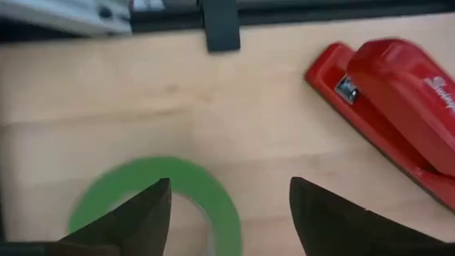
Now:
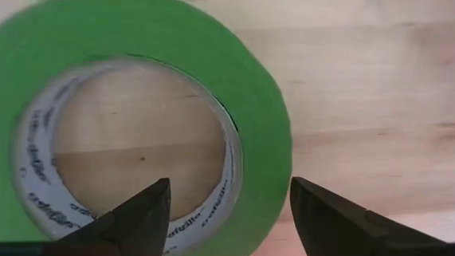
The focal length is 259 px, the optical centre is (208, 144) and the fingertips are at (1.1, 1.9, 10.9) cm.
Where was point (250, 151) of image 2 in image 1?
[218, 230]
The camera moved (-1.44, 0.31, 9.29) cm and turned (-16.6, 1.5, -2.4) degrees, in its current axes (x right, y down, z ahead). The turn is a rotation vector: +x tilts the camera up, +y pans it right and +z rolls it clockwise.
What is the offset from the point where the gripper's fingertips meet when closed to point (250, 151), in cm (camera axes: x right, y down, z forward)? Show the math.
In image 1: (218, 230)
Lens distortion: small
With the camera's turn undone = (218, 230) rotated by (16.6, -1.5, 2.4) degrees = (209, 152)
Disparity in x = 209 − 250 = -41 px
Pixels from centre = 209 − 208 = 1 px
Depth = (focal length × move right − pixels from centre × move ahead) ÷ disparity = (259 × (-1.44) − 1 × 9.29) ÷ (-41) = (-372.96 − 9.29) ÷ (-41) = -382.25 ÷ (-41) = 9.3 cm
Right of the camera = (x − centre x) × depth ÷ focal length = (250 − 208) × 9.3 ÷ 259 = 1.5 cm
Down from the camera = (y − centre y) × depth ÷ focal length = (151 − 144) × 9.3 ÷ 259 = 0.3 cm
From the fingertips = (right, down, depth) − fingertips = (1.5, 0.3, 9.3) − (1.1, 1.9, 10.9) = (0.4, -1.6, -1.6) cm
Between the fingers? no
